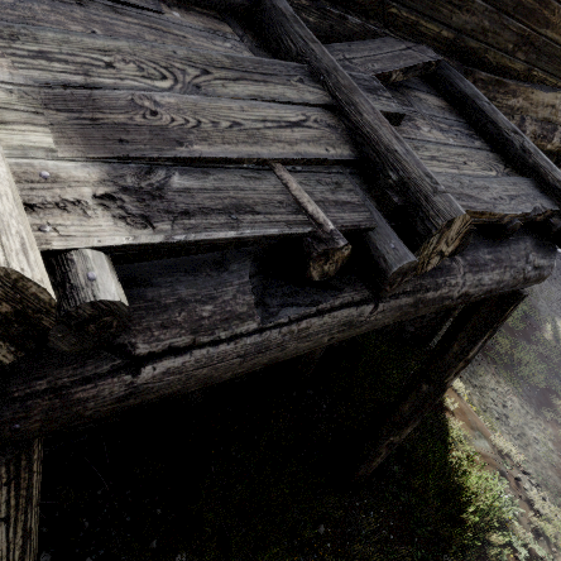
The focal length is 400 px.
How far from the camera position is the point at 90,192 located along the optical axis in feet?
4.80

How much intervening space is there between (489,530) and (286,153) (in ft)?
23.0

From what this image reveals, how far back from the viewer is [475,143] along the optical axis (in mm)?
3883

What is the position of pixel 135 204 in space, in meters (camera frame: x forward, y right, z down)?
(1.52, -0.54, -0.27)

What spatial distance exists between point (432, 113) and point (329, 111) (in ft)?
5.69

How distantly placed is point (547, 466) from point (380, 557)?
9260 millimetres

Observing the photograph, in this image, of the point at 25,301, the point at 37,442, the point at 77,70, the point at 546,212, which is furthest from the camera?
the point at 546,212

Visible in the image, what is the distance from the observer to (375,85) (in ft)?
10.0

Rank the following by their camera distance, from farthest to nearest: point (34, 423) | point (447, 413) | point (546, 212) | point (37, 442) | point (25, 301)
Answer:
point (447, 413), point (546, 212), point (37, 442), point (34, 423), point (25, 301)

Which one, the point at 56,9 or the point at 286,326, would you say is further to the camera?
the point at 56,9

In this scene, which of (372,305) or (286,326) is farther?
(372,305)

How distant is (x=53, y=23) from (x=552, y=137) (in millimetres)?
7344

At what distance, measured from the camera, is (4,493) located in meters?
1.55

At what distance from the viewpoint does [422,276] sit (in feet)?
8.45

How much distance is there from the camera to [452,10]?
4304 mm

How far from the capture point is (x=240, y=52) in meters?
2.76

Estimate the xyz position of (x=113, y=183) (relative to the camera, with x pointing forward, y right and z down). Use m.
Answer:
(1.54, -0.62, -0.35)

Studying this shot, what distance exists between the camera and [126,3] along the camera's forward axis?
2.44m

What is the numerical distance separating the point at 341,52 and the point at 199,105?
72.9 inches

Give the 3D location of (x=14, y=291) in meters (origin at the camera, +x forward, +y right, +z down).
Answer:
(1.05, -0.69, 0.03)

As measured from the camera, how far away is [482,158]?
3678 millimetres

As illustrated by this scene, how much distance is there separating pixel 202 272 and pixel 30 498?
4.34 ft
